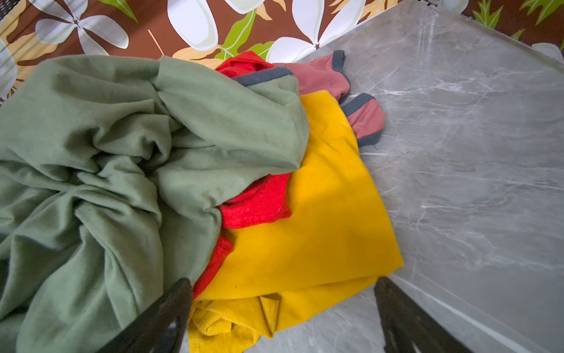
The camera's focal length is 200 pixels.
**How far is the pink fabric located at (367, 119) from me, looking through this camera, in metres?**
It's 0.24 metres away.

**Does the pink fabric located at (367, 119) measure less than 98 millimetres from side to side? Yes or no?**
Yes

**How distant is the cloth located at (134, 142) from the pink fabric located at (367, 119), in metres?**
I get 0.23 metres.

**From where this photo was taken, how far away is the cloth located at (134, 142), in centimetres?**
14 centimetres, roughly.

